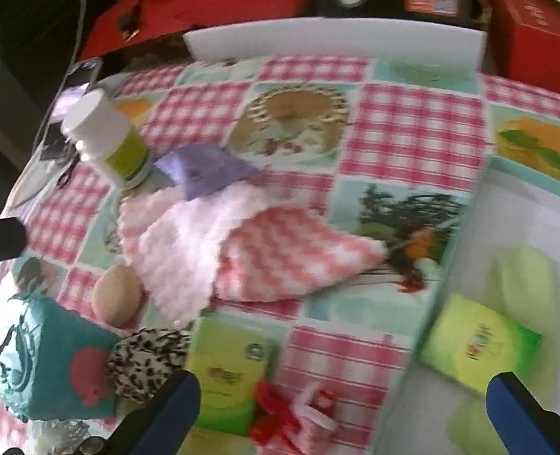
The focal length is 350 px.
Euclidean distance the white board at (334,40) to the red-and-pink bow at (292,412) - 40.2 centimeters.
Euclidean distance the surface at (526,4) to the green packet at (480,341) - 49.7 centimeters.
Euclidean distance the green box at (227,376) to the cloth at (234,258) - 7.4 centimeters.
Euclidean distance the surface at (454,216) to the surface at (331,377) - 14.5 centimeters.
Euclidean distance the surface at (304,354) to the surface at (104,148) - 24.9 centimeters.
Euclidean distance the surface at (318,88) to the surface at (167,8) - 35.6 centimeters.
